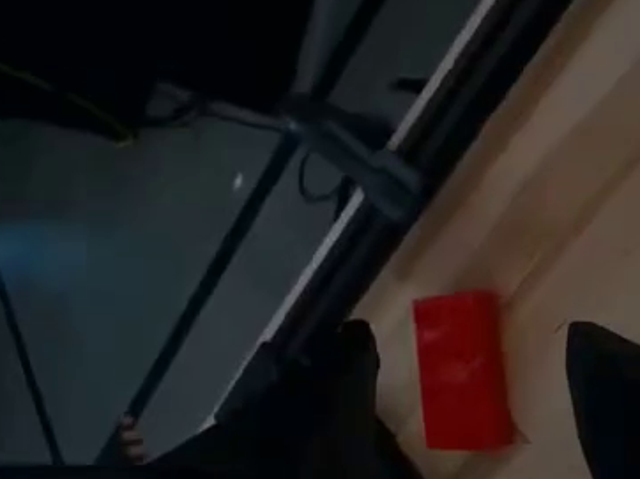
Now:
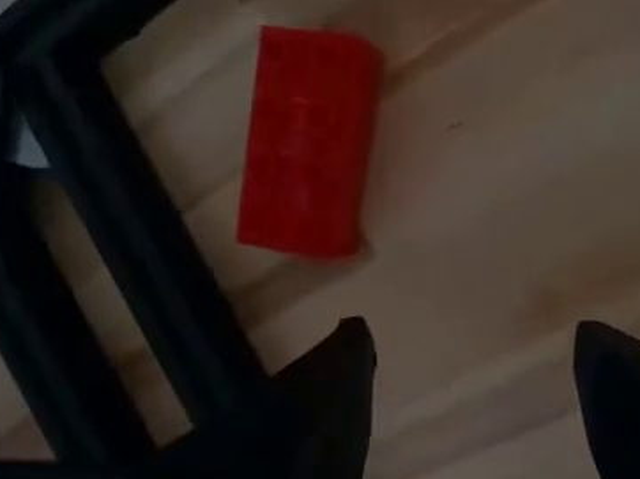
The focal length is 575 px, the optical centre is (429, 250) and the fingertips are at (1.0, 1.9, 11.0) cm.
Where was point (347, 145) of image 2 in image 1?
[483, 364]
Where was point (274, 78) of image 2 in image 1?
[426, 332]
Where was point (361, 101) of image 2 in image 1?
[485, 331]
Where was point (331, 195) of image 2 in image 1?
[481, 402]
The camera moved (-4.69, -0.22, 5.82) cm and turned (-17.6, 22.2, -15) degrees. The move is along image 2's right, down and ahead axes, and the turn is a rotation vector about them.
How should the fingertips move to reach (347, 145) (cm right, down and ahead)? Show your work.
In image 1: (483, 364)
Lens distortion: small
With the camera's turn undone = (483, 364) rotated by (17.6, -22.2, 15) degrees = (248, 167)
Disparity in x = 248 - 347 = -99 px
Pixels from centre = 248 - 429 = -181 px
Depth = (focal length × move right - pixels from centre × move ahead) / disparity = (575 × (-4.69) - (-181) × 5.82) / (-99) = (-2696.75 - (-1053.42)) / (-99) = -1643.33 / (-99) = 16.6 cm
Right of the camera = (x - centre x) × depth / focal length = (347 - 429) × 16.6 / 575 = -2.4 cm
Down from the camera = (y - centre y) × depth / focal length = (145 - 250) × 16.6 / 575 = -3.0 cm
From the fingertips = (right, down, depth) - fingertips = (-2.4, -3.0, 16.6) - (1.0, 1.9, 11.0) = (-3.4, -4.9, 5.6) cm
Between the fingers? no
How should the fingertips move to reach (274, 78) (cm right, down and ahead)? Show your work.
In image 1: (426, 332)
Lens distortion: small
With the camera's turn undone = (426, 332) rotated by (17.6, -22.2, 15) degrees = (192, 117)
Disparity in x = 192 - 274 = -82 px
Pixels from centre = 192 - 429 = -237 px
Depth = (focal length × move right - pixels from centre × move ahead) / disparity = (575 × (-4.69) - (-237) × 5.82) / (-82) = (-2696.75 - (-1379.34)) / (-82) = -1317.41 / (-82) = 16.1 cm
Right of the camera = (x - centre x) × depth / focal length = (274 - 429) × 16.1 / 575 = -4.3 cm
Down from the camera = (y - centre y) × depth / focal length = (78 - 250) × 16.1 / 575 = -4.8 cm
From the fingertips = (right, down, depth) - fingertips = (-4.3, -4.8, 16.1) - (1.0, 1.9, 11.0) = (-5.3, -6.7, 5.1) cm
Between the fingers? no
